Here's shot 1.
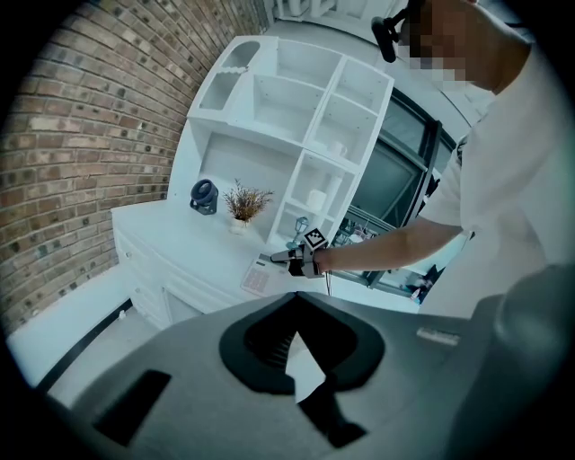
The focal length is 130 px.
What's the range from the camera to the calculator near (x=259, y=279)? 41.7 centimeters or so.
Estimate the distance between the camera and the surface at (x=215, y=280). Somewhere near 35.6 centimeters.
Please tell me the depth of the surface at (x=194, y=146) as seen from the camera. 68.7 centimeters.
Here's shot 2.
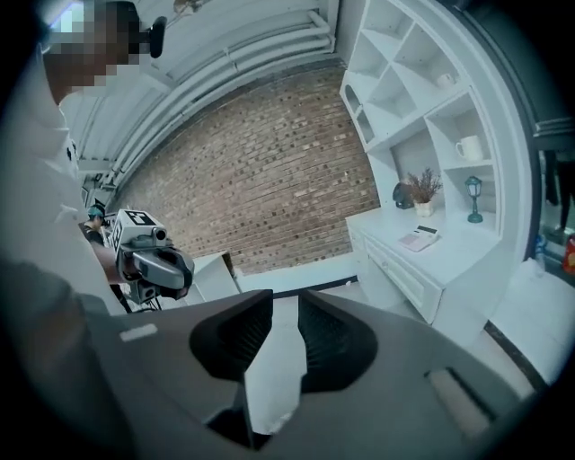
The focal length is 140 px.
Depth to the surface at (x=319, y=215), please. 133.1 centimeters.
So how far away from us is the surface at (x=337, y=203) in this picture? It's 128.3 centimeters away.
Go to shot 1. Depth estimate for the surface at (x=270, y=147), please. 75.7 centimeters or so.
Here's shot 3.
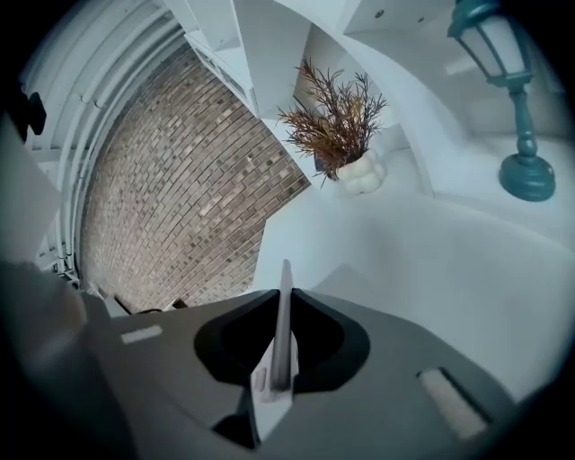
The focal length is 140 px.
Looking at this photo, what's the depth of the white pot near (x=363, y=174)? Maybe 26.1 centimeters.
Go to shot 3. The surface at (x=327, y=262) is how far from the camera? 19.9 centimeters from the camera.
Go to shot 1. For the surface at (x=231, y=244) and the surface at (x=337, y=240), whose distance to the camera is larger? I think the surface at (x=337, y=240).
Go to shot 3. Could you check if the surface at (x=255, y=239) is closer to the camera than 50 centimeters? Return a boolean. false
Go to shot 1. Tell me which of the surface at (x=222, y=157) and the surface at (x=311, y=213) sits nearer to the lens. It looks like the surface at (x=311, y=213) is nearer.
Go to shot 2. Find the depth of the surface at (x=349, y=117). It's roughly 107.9 centimeters from the lens.
